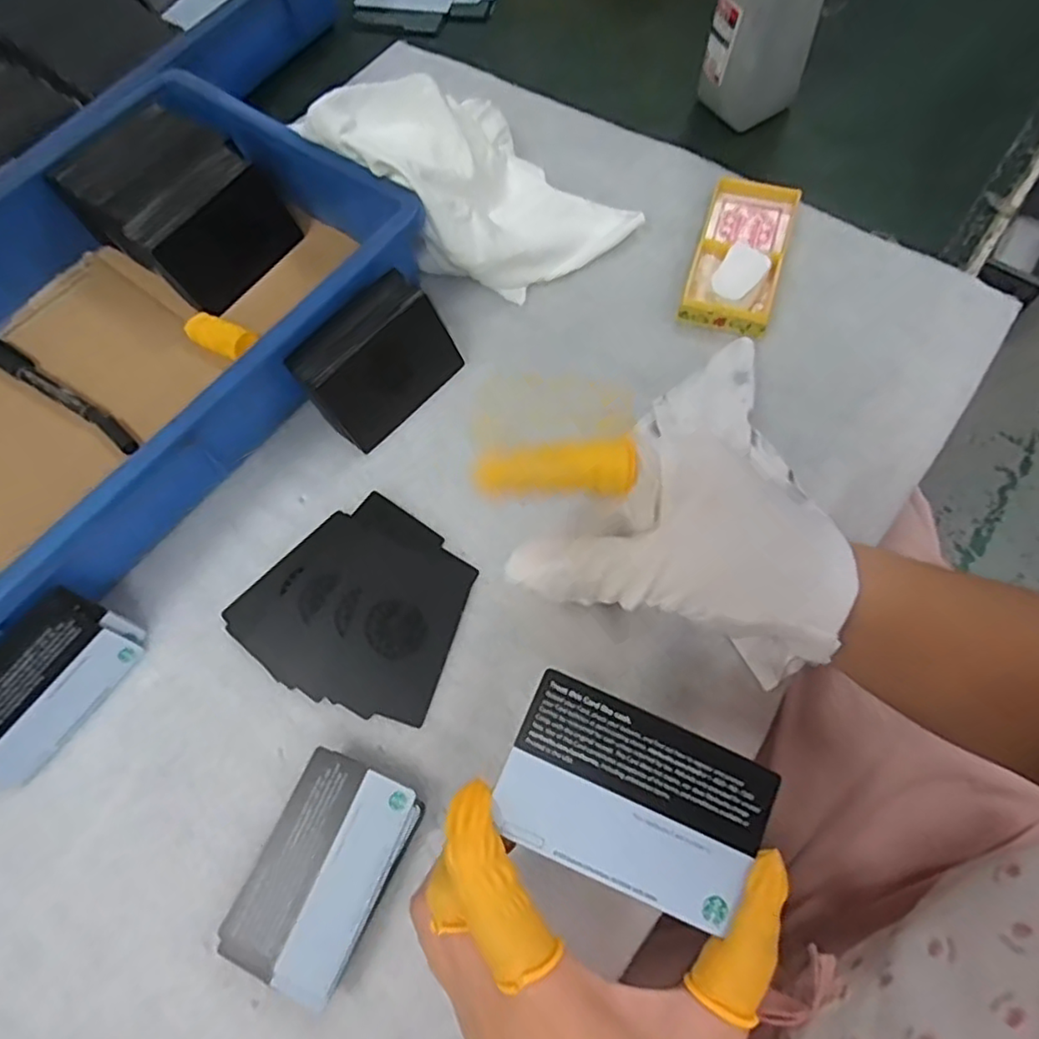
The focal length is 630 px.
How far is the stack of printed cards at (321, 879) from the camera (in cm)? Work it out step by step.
Edge pixels: (374, 770), (264, 983)
Physical size ≈ 10.8 cm
Size in the image = √((374 − 264)² + (983 − 770)²) = 240 px
Distance = focal length × physical size ÷ size in the image = 630 × 10.8 ÷ 240 = 28.4 cm
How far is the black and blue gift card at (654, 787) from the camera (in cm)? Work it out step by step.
Edge pixels: (513, 744), (755, 857)
Physical size ≈ 8.6 cm
Size in the image = √((755 − 513)² + (857 − 744)²) = 267 px
Distance = focal length × physical size ÷ size in the image = 630 × 8.6 ÷ 267 = 20.3 cm
